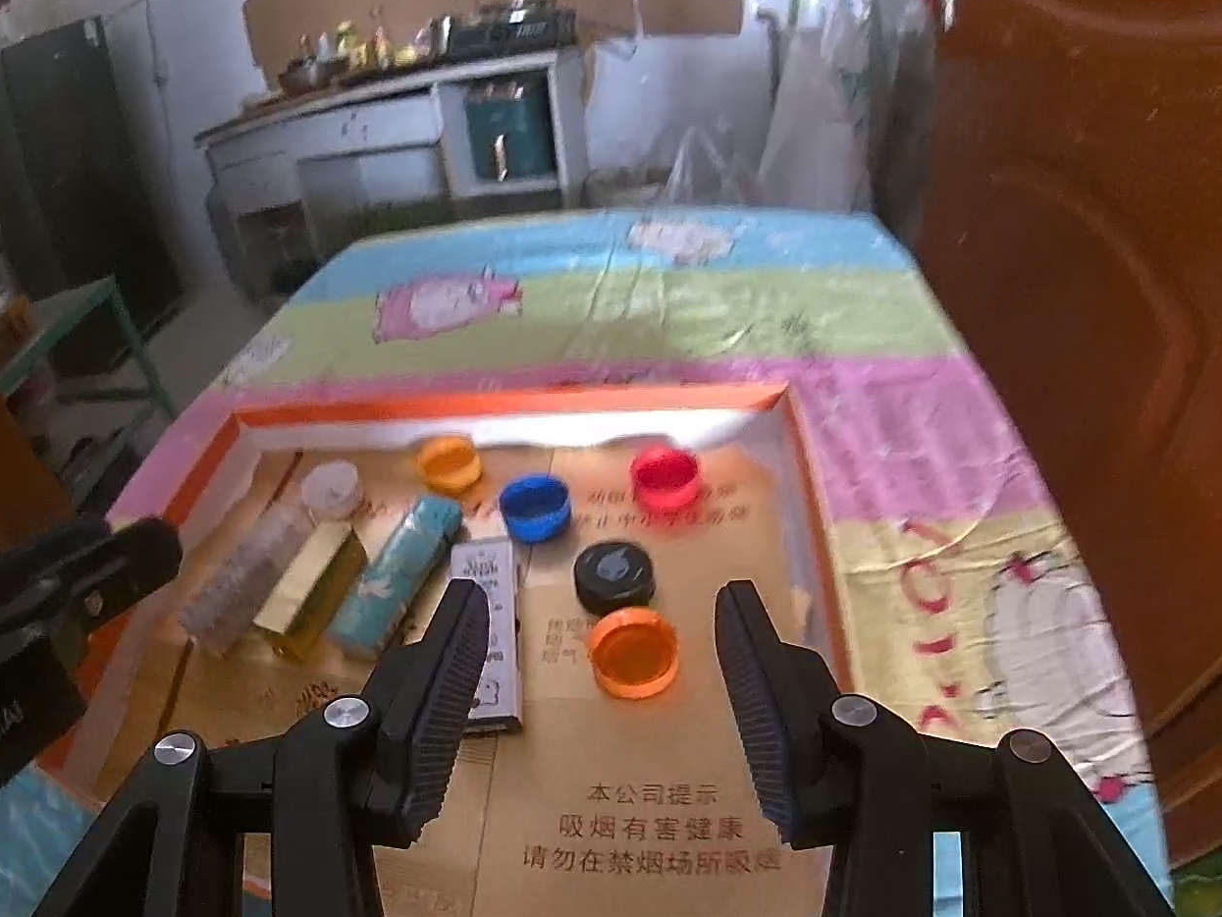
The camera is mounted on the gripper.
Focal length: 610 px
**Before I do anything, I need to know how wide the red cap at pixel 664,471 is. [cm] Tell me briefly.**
2.9 cm wide.

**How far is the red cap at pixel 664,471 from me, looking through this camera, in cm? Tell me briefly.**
Maybe 26.4 cm.

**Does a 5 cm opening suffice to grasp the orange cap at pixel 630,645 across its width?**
yes

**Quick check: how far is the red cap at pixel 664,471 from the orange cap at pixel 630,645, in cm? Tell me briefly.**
About 8.8 cm, straight-line.

